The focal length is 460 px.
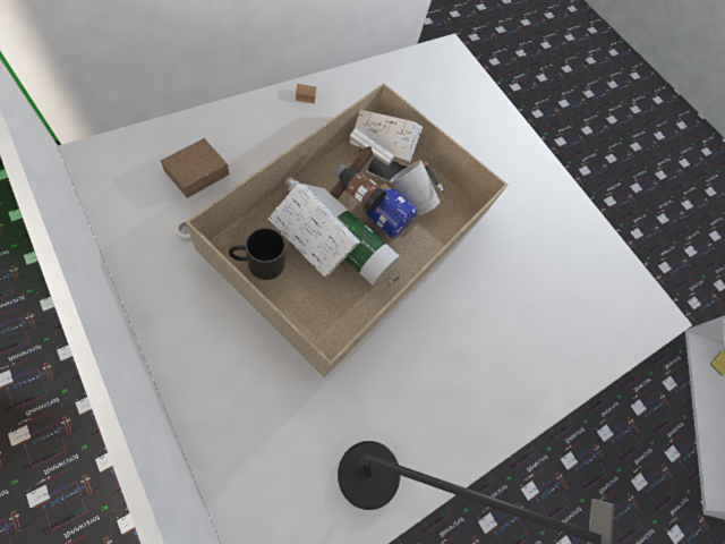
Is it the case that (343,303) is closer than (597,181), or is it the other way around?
(343,303)

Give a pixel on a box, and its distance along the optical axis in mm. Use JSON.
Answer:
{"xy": [313, 229], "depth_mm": 959}

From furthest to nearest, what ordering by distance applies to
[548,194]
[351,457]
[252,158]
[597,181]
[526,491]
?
1. [597,181]
2. [526,491]
3. [548,194]
4. [252,158]
5. [351,457]

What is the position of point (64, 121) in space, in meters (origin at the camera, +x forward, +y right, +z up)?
(1.187, -0.777, 0.391)

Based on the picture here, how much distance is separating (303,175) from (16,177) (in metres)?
0.608

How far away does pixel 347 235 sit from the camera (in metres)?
0.943

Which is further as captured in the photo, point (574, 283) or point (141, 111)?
point (141, 111)

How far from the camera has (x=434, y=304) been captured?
3.429ft

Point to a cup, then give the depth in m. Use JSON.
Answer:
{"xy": [416, 187], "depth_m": 1.059}

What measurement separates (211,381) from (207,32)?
88.7 cm

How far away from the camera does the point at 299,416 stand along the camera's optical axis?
2.943ft

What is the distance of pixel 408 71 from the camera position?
1.337 metres

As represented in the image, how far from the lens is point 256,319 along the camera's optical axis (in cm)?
96.2

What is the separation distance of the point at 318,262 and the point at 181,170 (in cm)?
38.3

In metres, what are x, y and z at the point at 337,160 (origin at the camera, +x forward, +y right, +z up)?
(1.161, -0.065, 0.284)

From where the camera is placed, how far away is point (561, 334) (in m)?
1.068

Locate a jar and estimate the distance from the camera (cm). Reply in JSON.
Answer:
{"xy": [392, 213], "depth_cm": 102.4}

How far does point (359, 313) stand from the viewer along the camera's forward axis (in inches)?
39.47

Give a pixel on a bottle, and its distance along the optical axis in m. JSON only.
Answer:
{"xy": [360, 187], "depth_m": 0.982}

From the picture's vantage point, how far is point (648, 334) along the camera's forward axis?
3.635 feet

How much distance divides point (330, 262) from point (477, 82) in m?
0.799
